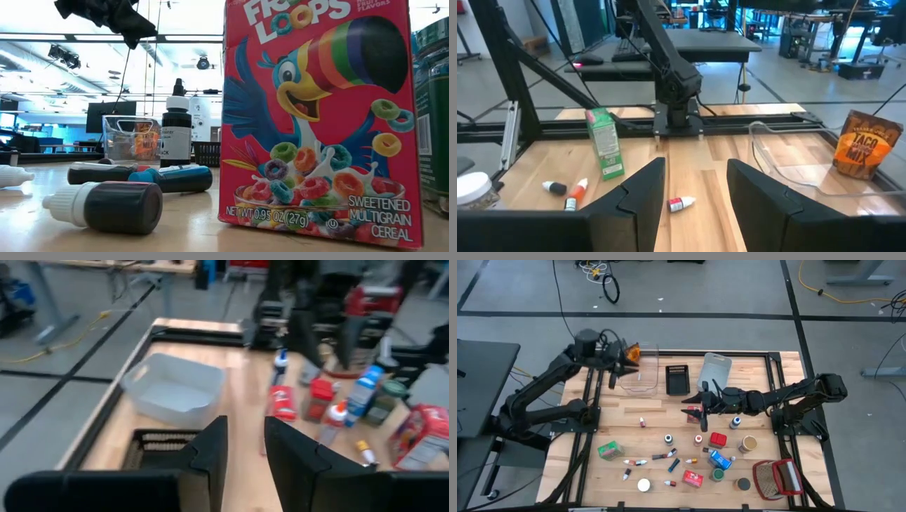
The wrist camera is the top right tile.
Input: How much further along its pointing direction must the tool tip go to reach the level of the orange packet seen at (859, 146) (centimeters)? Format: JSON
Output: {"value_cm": 28.0}
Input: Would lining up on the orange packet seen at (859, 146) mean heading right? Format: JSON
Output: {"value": true}
